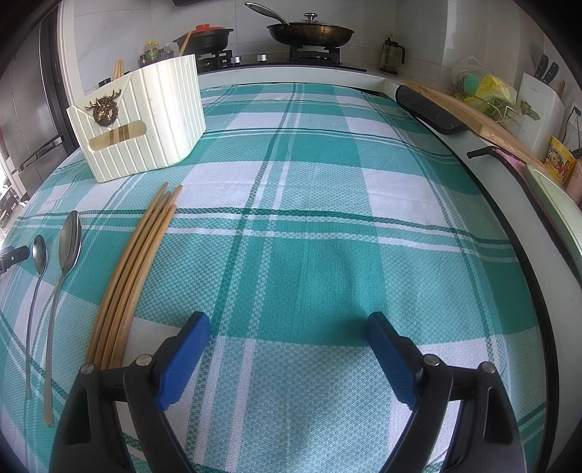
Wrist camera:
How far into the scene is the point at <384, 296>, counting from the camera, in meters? Somewhere near 0.122 meters.
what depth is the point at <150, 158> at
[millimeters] Estimated at 204 millimeters.
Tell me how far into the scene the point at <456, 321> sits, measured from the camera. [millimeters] I'd say 108 millimeters.
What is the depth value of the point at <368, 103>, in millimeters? 397 millimeters, roughly.
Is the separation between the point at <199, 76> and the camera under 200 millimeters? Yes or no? no
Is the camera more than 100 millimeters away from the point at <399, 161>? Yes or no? yes
